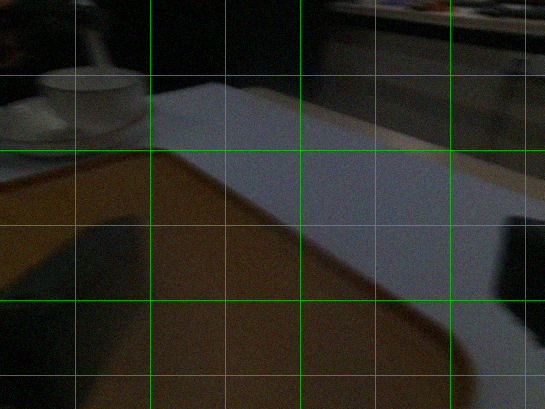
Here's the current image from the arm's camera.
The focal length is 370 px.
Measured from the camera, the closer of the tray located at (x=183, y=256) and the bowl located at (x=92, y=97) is the tray.
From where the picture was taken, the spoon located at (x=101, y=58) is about 438 mm away.
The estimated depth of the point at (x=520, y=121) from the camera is 1242 mm.
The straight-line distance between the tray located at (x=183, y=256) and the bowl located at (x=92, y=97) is 249 mm.
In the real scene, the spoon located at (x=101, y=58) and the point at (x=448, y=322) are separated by 447 mm, point to point.
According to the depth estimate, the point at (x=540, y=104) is 1183 mm from the camera.
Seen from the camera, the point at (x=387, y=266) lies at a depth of 271 mm.
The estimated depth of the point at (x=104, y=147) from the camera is 420 mm.
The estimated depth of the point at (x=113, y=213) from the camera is 320 mm.
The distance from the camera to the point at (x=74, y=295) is 62 mm.
